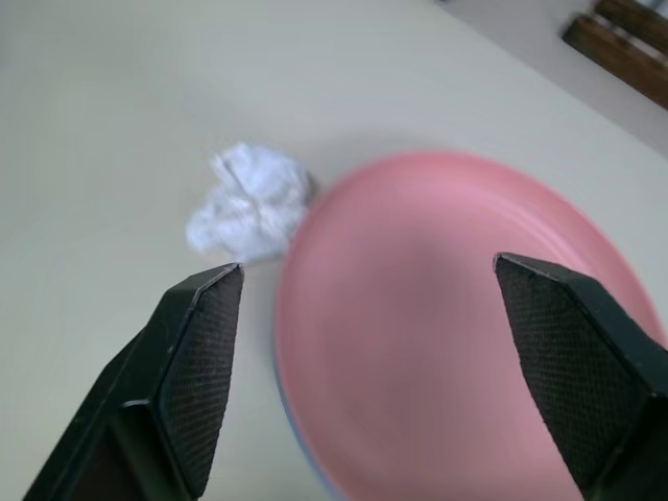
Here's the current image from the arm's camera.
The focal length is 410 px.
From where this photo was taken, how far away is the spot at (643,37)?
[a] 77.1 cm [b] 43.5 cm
[b] 43.5 cm
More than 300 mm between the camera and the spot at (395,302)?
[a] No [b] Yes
[a] No
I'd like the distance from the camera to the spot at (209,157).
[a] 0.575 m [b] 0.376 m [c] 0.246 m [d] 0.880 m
[c] 0.246 m
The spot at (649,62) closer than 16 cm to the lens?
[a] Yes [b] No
[b] No
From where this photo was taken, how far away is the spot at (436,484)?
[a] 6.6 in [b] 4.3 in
[a] 6.6 in
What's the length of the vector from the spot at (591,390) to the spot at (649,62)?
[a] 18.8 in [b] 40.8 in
[a] 18.8 in
